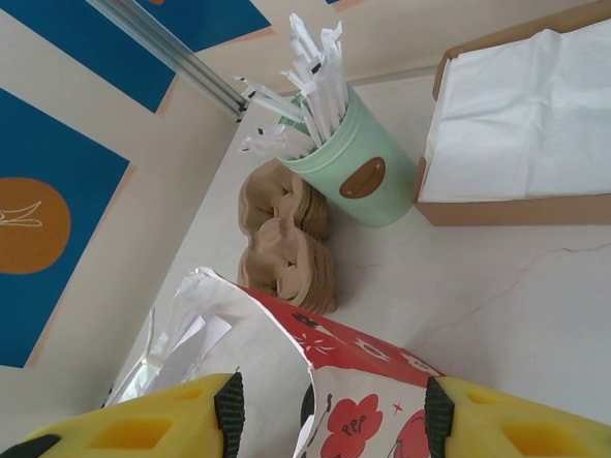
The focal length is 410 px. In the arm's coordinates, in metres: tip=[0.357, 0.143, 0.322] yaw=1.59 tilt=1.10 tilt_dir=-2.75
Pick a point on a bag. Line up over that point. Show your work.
Bag: at (372, 435)
Where the gripper would land: (561, 452)
Offset right in the picture ≈ -0.053 m
Offset up in the picture ≈ 0.001 m
Picture right, in the arm's axes = (cos(yaw), sin(yaw)) = (cos(1.59), sin(1.59)) = (-0.019, 1.000)
Picture up, in the arm's axes = (-sin(yaw), cos(yaw)) = (-1.000, -0.019)
Move = offset right × picture right + offset up × picture up = -0.053 × (-0.019, 1.000) + 0.001 × (-1.000, -0.019) = (0.000, -0.053) m
Goal = tip + move = (0.357, 0.143) + (0.000, -0.053) = (0.357, 0.090) m
Length of the move = √(0.000² + (-0.053)²) = 0.053 m
Lined up to begin with (within 0.02 m)? 0.053 ≥ 0.02, so no
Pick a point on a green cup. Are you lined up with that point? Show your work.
Green cup: at (352, 171)
Where the gripper would land: (561, 452)
Offset right in the picture ≈ -0.117 m
Offset up in the picture ≈ 0.259 m
Picture right, in the arm's axes = (cos(yaw), sin(yaw)) = (cos(1.59), sin(1.59)) = (-0.019, 1.000)
Picture up, in the arm's axes = (-sin(yaw), cos(yaw)) = (-1.000, -0.019)
Move = offset right × picture right + offset up × picture up = -0.117 × (-0.019, 1.000) + 0.259 × (-1.000, -0.019) = (-0.257, -0.122) m
Goal = tip + move = (0.357, 0.143) + (-0.257, -0.122) = (0.100, 0.021) m
Length of the move = √((-0.257)² + (-0.122)²) = 0.284 m
Lined up (within 0.02 m)? 0.284 ≥ 0.02, so no
